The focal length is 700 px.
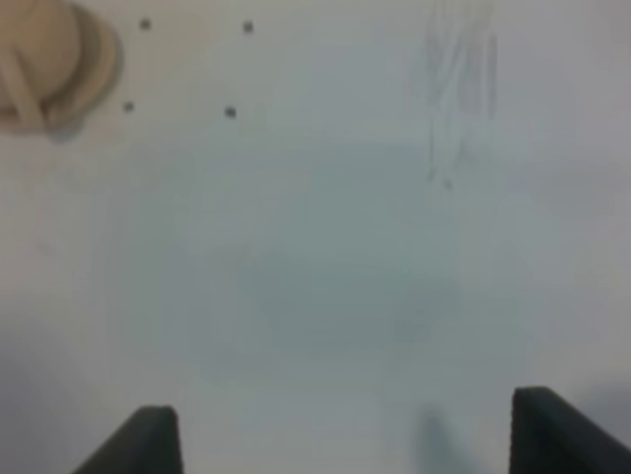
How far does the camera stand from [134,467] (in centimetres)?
9.4

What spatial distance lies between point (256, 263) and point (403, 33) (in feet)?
0.630

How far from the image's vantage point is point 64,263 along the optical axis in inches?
15.73

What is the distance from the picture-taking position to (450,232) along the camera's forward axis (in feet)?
1.289

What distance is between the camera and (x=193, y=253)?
397mm

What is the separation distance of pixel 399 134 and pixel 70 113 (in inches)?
8.04

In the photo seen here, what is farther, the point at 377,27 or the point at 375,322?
the point at 377,27

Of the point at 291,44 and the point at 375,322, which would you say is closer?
the point at 375,322

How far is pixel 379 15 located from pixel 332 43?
0.039 metres

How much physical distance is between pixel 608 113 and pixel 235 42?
0.241 metres

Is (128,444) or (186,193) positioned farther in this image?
(186,193)

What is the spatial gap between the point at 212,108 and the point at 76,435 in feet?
0.700

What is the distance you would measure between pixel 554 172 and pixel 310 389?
0.189 meters

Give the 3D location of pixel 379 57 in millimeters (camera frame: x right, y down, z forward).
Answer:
(42, -117, 461)

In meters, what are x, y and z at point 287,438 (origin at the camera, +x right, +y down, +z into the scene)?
(-0.014, 0.099, 0.341)

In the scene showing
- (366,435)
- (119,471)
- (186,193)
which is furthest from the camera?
(186,193)

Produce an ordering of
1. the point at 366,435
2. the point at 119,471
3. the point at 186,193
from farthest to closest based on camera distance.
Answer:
the point at 186,193 > the point at 366,435 > the point at 119,471

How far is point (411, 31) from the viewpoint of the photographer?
470mm

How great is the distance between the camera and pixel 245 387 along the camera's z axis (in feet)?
1.167

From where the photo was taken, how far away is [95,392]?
360 millimetres

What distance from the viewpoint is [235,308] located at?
378 mm

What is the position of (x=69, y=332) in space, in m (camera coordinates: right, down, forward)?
(-0.133, 0.052, 0.378)

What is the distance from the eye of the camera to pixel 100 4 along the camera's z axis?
49.9 cm
